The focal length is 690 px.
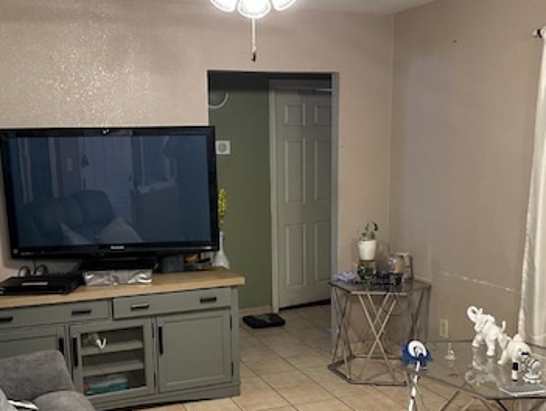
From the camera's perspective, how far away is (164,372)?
13.0 feet

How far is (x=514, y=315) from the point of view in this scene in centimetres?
381

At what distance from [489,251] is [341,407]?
1.25m

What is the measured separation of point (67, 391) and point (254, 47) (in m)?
2.37

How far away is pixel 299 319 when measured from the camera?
5.83m

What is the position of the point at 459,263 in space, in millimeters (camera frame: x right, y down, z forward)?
(1161, 365, 4291)

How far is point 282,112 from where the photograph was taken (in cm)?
586

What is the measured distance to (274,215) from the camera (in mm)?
5917

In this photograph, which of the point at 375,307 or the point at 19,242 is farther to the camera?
the point at 375,307

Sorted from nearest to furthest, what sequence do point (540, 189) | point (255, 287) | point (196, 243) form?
point (540, 189)
point (196, 243)
point (255, 287)

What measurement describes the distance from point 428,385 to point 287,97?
273cm

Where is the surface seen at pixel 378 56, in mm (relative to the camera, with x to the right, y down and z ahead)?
(735, -1023, 4935)

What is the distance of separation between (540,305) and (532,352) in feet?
1.04

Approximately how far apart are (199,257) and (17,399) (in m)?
1.65

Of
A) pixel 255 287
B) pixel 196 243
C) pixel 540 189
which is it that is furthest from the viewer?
pixel 255 287

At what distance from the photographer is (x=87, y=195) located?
4081 mm

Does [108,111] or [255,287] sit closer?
[108,111]

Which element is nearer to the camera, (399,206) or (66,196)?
(66,196)

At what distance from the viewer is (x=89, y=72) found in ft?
13.8

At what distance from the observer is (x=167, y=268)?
14.0 ft

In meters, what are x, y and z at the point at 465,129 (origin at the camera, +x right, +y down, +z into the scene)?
(1.16, -0.45, 4.21)

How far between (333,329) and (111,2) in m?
2.61

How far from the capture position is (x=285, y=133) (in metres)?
5.90
